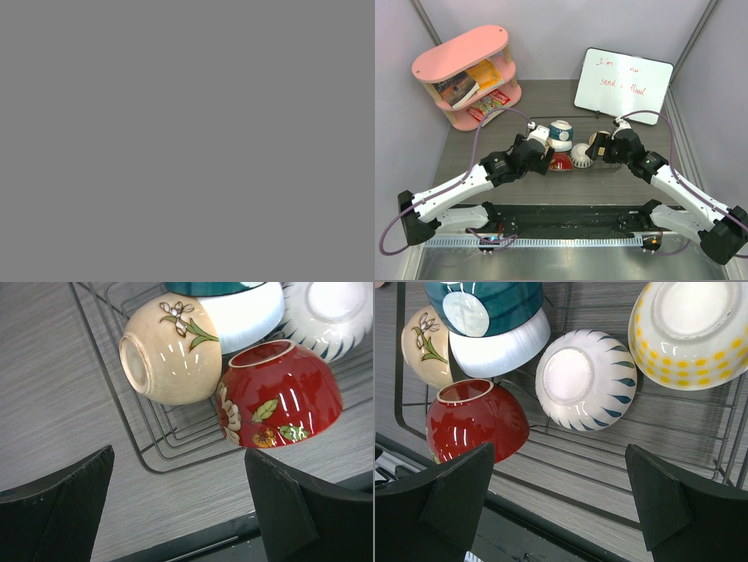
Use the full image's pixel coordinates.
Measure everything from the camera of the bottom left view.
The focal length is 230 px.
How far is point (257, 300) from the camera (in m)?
0.200
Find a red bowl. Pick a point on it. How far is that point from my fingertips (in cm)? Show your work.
Where the fingertips would meet: at (181, 451), depth ≈ 14.9 cm
Red bowl: at (280, 395), depth ≈ 17.3 cm
Forward = object depth - fingertip depth = 17.3 - 14.9 = 2.4 cm
Right of the fingertips ≈ 7.4 cm
Down from the fingertips ≈ -3.9 cm
Straight-line distance = sqrt(forward^2 + right^2 + down^2) = sqrt(2.4^2 + 7.4^2 + (-3.9)^2) = 8.7 cm
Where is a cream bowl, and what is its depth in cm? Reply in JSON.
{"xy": [168, 357], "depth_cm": 19.4}
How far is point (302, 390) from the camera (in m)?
0.172
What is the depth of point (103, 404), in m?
0.340
